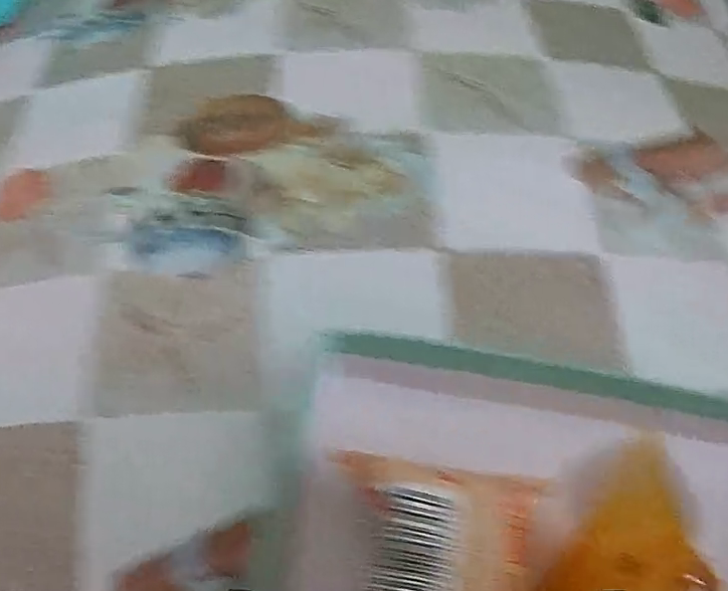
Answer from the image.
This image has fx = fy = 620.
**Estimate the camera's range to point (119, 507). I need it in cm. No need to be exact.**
19 centimeters

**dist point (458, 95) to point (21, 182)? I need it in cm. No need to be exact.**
21 centimeters

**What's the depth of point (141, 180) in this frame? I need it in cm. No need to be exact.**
25 centimeters

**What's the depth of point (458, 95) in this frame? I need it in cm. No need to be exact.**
28 centimeters

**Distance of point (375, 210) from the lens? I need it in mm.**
245 millimeters

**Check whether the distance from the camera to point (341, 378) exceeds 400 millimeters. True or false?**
false

